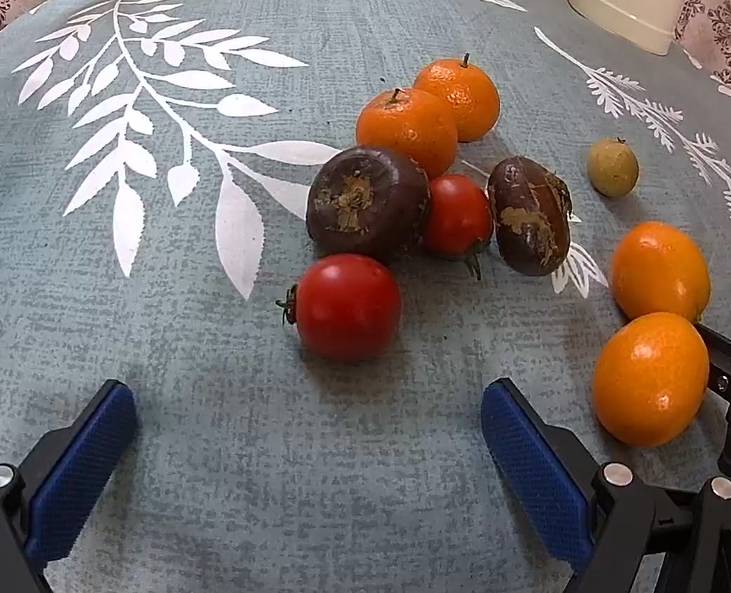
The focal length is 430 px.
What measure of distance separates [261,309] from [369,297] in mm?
38

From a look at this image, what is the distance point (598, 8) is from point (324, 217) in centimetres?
41.8

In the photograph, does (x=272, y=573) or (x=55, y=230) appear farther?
(x=55, y=230)

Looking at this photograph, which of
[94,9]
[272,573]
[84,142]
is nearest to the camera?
[272,573]

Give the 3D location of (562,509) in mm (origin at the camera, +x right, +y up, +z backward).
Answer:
(40, -42, -72)

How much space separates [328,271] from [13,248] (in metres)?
0.13

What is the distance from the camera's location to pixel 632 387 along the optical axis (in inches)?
3.90

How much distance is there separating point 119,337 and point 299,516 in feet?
0.25

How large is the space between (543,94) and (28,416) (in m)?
0.28

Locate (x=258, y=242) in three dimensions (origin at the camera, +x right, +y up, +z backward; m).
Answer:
(-0.036, 0.018, -0.143)

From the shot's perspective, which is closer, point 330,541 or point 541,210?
point 330,541

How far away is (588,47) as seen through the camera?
276 millimetres

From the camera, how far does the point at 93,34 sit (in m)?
0.23

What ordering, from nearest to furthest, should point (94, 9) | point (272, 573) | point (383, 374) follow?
1. point (272, 573)
2. point (383, 374)
3. point (94, 9)

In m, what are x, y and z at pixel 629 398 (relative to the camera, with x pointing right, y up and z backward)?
(0.072, -0.028, -0.099)

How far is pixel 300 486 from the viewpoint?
10.1 cm

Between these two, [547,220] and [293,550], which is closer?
[293,550]

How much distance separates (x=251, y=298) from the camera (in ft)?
0.43

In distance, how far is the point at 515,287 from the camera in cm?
14.4

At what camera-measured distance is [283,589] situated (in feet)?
0.28

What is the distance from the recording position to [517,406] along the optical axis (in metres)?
0.10

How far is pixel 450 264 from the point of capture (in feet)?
0.48

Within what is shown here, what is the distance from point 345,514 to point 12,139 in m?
0.24
